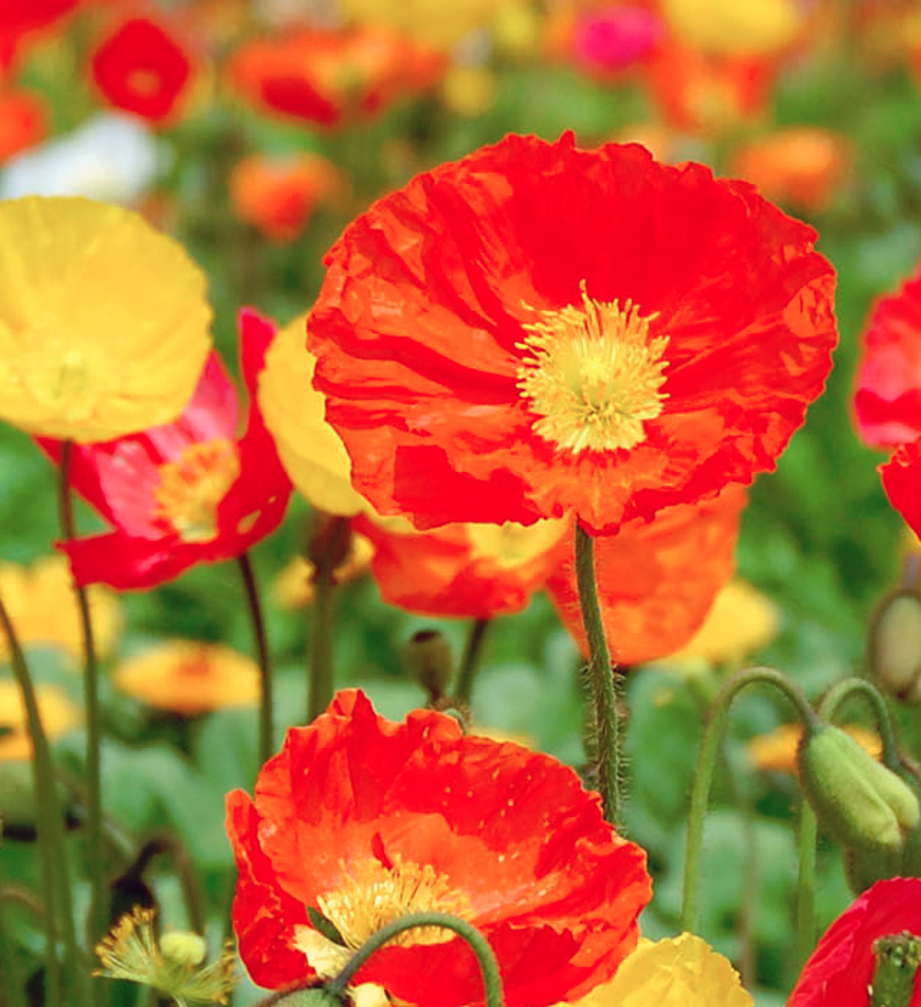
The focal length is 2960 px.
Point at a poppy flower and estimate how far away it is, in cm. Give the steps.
Pixel: (567, 337)
Edge pixels: (317, 358), (831, 311)
Apparent size = sqrt((831 - 317)^2 + (358 - 311)^2) = 516 px
Real size ≈ 8.0 cm
Distance from the camera = focal length * real size / apparent size = 2960 * 8.0 / 516 = 45.9 cm
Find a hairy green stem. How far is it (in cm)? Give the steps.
Pixel: (92, 712)
Edge pixels: (66, 440), (101, 937)
Apparent size = sqrt((101 - 66)^2 + (937 - 440)^2) = 498 px
Real size ≈ 9.1 cm
Distance from the camera = focal length * real size / apparent size = 2960 * 9.1 / 498 = 54.1 cm
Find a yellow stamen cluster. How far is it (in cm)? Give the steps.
Pixel: (593, 374)
Edge pixels: (583, 282), (593, 449)
Apparent size = sqrt((593 - 583)^2 + (449 - 282)^2) = 167 px
Real size ≈ 2.6 cm
Distance from the camera = focal length * real size / apparent size = 2960 * 2.6 / 167 = 46.1 cm
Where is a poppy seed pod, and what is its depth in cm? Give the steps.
Pixel: (855, 793)
Edge pixels: (803, 738), (903, 843)
Apparent size = sqrt((903 - 803)^2 + (843 - 738)^2) = 145 px
Real size ≈ 2.2 cm
Distance from the camera = focal length * real size / apparent size = 2960 * 2.2 / 145 = 44.9 cm
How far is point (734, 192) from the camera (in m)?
0.456
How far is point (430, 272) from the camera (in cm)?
46.5
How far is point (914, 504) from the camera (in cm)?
44.9
